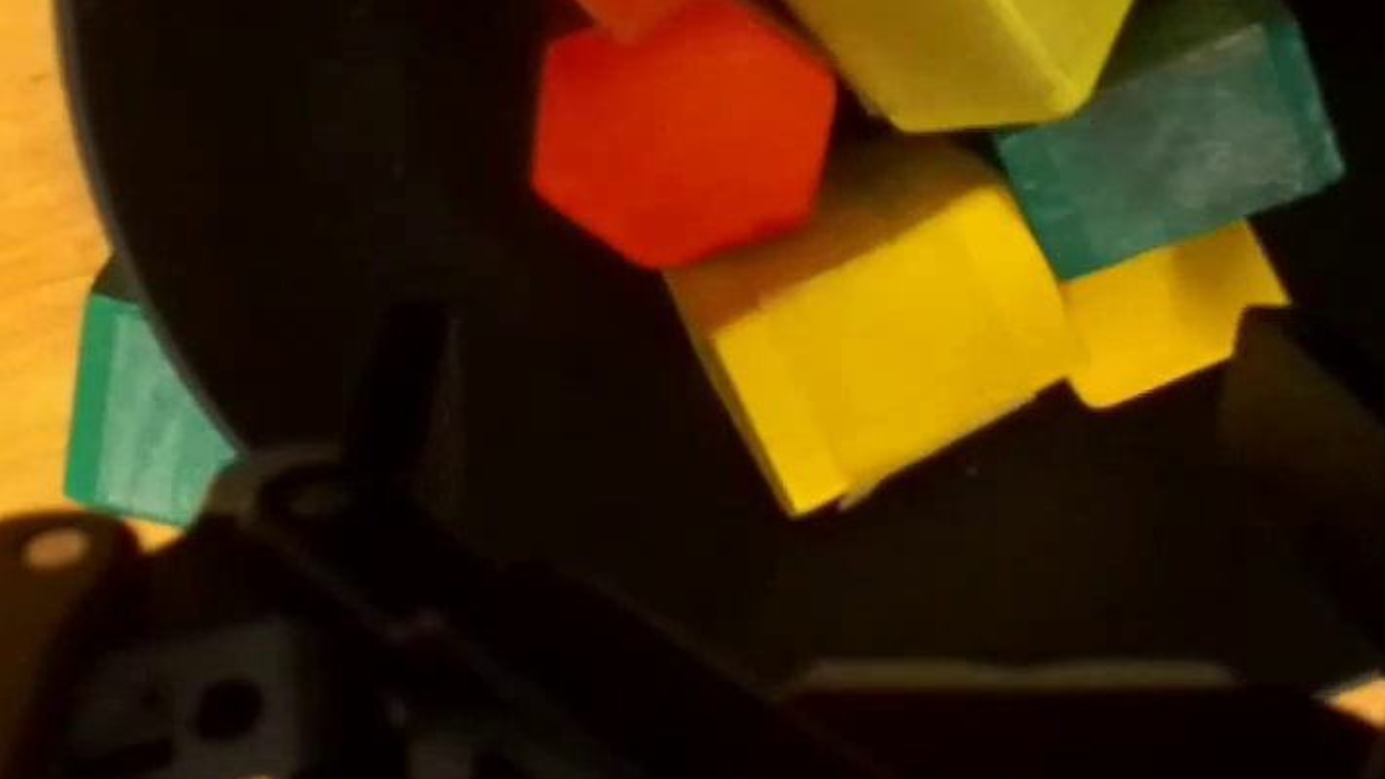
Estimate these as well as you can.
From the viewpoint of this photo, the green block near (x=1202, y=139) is 6.4 in away.
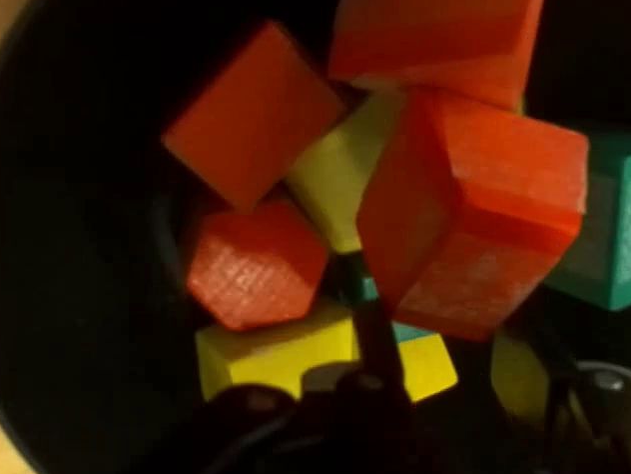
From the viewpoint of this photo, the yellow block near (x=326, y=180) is 7.2 in away.
